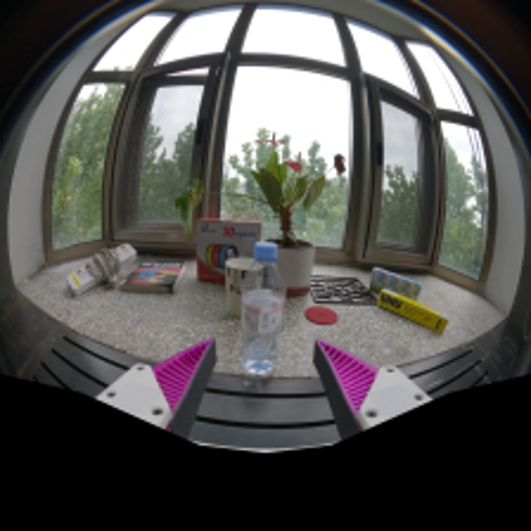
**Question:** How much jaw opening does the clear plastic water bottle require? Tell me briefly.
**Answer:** roughly 5.6 centimeters

